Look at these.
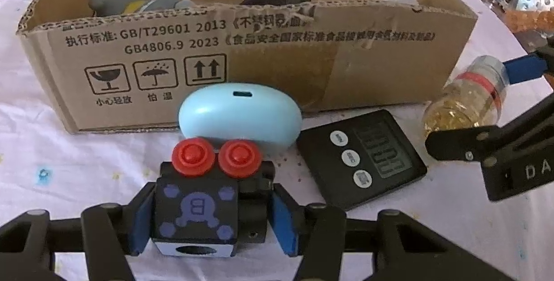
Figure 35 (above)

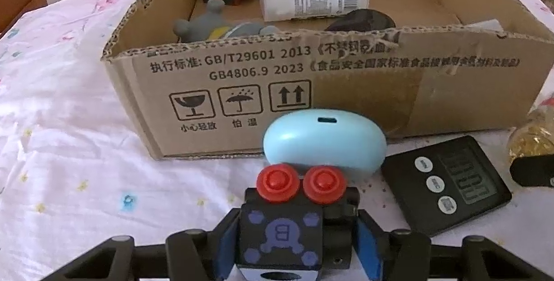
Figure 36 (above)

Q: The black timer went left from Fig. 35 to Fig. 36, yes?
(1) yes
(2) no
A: 2
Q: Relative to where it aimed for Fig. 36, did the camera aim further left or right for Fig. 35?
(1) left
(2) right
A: 2
